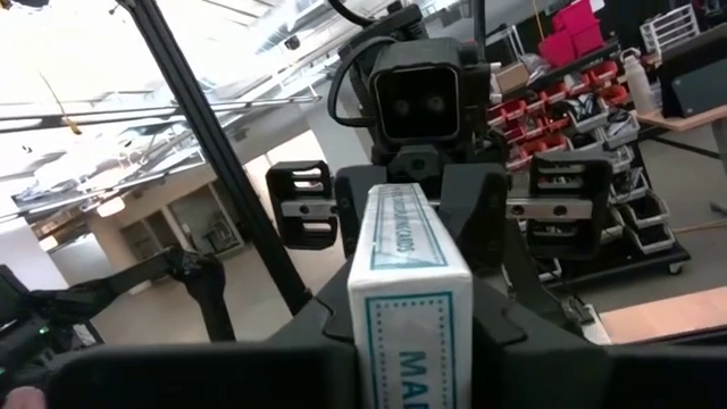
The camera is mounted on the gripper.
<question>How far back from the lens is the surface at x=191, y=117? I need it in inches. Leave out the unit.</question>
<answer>22.3</answer>
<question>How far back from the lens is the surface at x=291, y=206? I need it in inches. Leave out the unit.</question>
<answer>8.8</answer>
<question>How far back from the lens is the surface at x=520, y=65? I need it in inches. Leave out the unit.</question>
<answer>73.3</answer>
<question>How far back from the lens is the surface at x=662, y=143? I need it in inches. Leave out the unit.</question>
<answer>137.7</answer>
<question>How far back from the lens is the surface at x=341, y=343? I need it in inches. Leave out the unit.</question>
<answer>2.3</answer>
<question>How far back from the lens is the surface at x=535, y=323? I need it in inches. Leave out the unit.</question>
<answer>2.5</answer>
